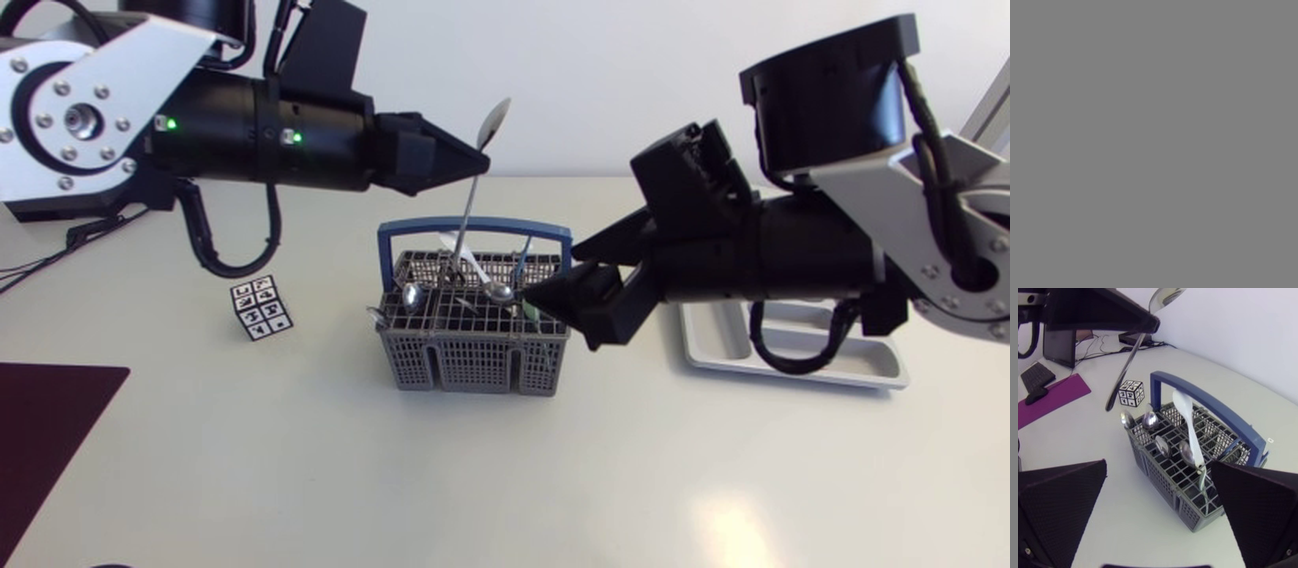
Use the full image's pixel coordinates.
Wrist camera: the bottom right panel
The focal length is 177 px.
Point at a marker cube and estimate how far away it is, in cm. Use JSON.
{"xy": [1131, 393], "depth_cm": 52.9}
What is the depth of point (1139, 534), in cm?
27.5
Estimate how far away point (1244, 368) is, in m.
0.68
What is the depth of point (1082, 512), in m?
0.07
